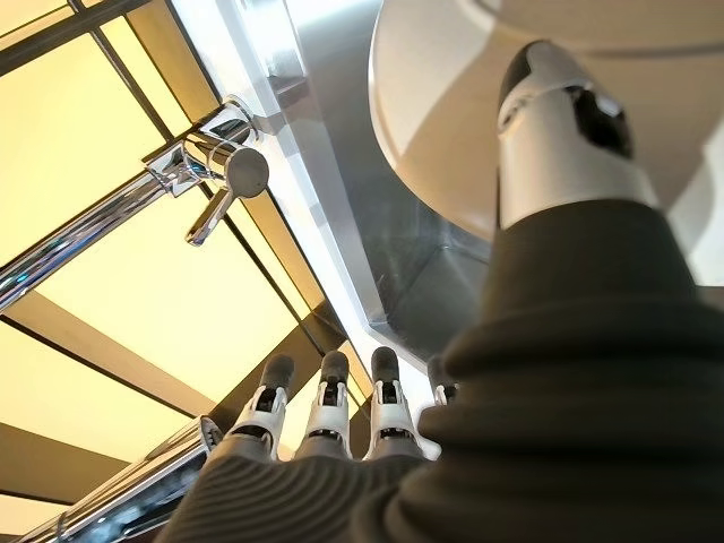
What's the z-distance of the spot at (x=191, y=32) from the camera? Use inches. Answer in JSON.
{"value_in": 11.6}
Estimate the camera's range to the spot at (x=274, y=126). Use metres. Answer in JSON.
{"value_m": 0.323}
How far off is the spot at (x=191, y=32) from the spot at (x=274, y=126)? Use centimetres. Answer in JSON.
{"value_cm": 9.5}
